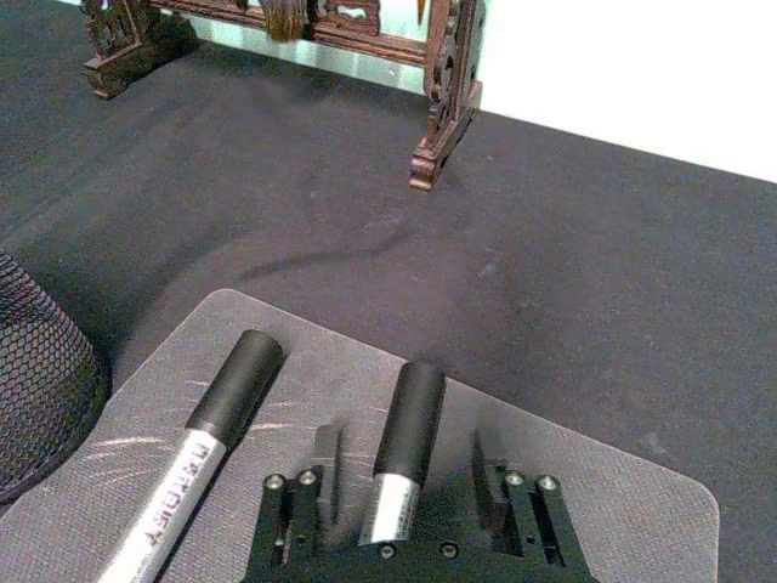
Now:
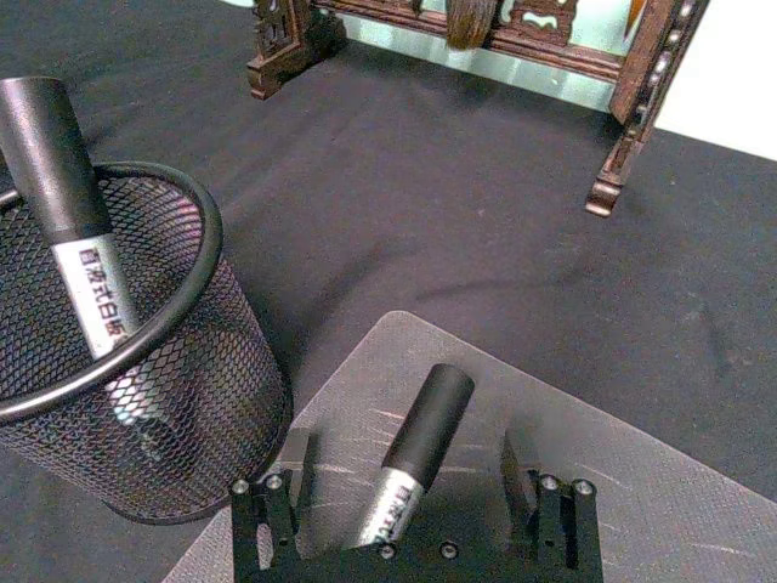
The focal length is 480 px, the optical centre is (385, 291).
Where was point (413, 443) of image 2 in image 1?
[215, 405]
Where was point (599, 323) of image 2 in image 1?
[411, 284]
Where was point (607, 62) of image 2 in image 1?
[413, 49]
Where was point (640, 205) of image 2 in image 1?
[458, 178]
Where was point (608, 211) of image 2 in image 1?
[429, 185]
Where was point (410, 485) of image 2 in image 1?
[209, 442]
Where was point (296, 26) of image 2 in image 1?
[135, 25]
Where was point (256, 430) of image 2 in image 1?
[57, 409]
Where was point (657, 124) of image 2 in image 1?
[480, 106]
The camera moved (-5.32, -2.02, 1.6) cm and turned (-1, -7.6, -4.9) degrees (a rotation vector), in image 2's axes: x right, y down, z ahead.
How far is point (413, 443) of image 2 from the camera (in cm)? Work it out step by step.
Match in image 1: (215, 405)
Lens distortion: small
With the camera's turn undone = (215, 405) rotated by (1, 7.6, 4.9) degrees = (276, 380)
Shift in x = 276 − 413 = -137 px
Pixels from centre = 276 − 385 = -109 px
Depth = (focal length × move right − pixels from centre × move ahead) ÷ shift = (480 × (-5.32) − (-109) × 1.6) ÷ (-137) = (-2553.6 − (-174.4)) ÷ (-137) = -2379.2 ÷ (-137) = 17.4 cm
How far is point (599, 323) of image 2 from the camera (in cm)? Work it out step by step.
Match in image 1: (411, 284)
Lens distortion: small
With the camera's turn undone = (411, 284) rotated by (1, 7.6, 4.9) degrees = (477, 280)
Shift in x = 477 − 599 = -122 px
Pixels from centre = 477 − 385 = 92 px
Depth = (focal length × move right − pixels from centre × move ahead) ÷ shift = (480 × (-5.32) − 92 × 1.6) ÷ (-122) = (-2553.6 − 147.2) ÷ (-122) = -2700.8 ÷ (-122) = 22.1 cm
